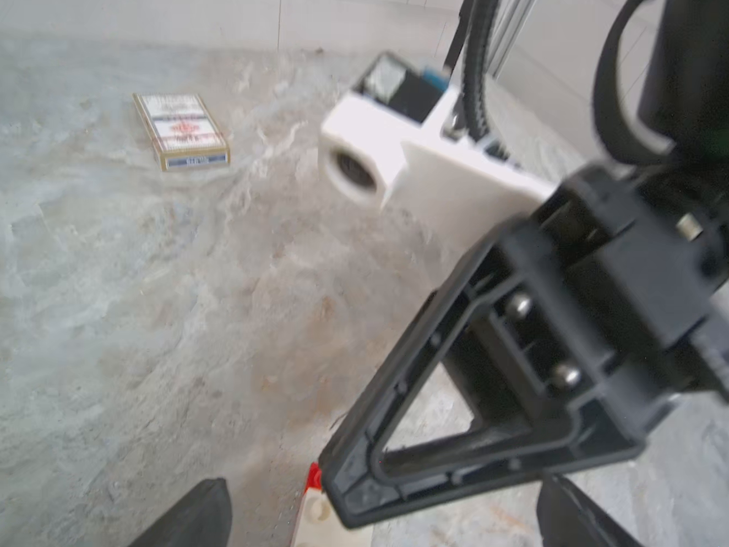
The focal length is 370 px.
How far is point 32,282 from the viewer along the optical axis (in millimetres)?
236

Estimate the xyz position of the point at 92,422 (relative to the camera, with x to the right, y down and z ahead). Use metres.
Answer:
(-0.141, 0.073, 0.199)

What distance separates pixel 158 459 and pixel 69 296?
0.115m

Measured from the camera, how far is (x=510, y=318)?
0.330ft

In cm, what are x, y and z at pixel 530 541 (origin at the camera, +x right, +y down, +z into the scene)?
(10.0, 15.1, 21.3)

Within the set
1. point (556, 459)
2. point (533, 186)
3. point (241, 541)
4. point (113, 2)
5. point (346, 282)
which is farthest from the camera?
point (113, 2)

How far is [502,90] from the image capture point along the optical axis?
2.139 ft

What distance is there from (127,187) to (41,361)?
5.47 inches

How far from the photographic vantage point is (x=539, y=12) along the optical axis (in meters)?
0.652

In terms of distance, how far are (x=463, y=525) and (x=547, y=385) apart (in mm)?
160

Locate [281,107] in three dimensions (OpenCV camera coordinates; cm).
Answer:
(-9.3, -17.3, 42.4)

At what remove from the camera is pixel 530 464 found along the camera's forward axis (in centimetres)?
9.3

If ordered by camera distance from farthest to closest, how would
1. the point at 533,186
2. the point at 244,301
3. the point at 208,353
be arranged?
the point at 244,301 → the point at 208,353 → the point at 533,186

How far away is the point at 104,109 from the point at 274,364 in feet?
0.914

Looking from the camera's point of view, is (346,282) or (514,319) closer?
(514,319)

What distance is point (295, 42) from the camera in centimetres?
51.8

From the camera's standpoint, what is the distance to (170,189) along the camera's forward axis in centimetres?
30.8

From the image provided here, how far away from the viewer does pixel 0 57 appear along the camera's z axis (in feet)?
1.158

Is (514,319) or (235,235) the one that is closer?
(514,319)

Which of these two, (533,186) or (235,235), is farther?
(235,235)

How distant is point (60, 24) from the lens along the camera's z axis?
39.4 centimetres

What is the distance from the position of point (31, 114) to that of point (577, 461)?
432 mm

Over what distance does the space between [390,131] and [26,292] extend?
0.790 ft
